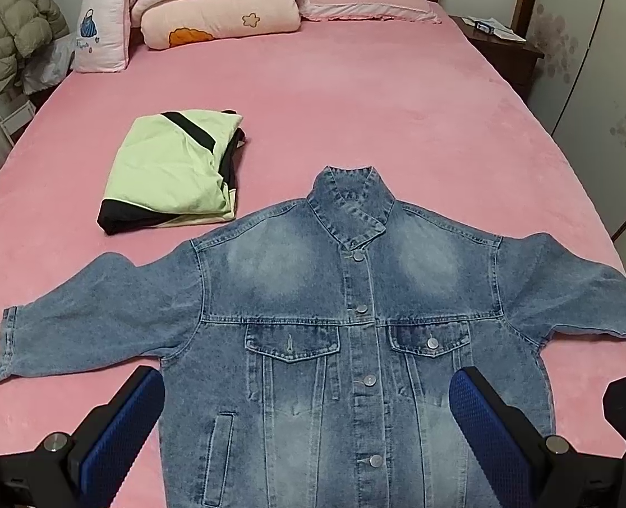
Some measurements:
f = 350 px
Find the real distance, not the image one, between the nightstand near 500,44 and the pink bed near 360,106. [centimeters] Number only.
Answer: 115.7
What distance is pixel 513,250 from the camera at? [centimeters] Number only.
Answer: 52.9
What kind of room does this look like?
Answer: It looks like a bedroom.
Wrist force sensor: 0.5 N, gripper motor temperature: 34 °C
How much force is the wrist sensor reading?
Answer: 0.5 N
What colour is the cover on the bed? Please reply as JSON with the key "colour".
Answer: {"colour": "pink"}
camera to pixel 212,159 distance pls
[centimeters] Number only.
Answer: 60.5
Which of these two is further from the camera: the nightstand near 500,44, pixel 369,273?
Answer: nightstand near 500,44
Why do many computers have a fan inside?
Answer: The fan moves air through the computer to keep its parts from overheating.
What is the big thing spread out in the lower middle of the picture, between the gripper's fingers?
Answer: It is a denim jacket with its sleeves spread out.
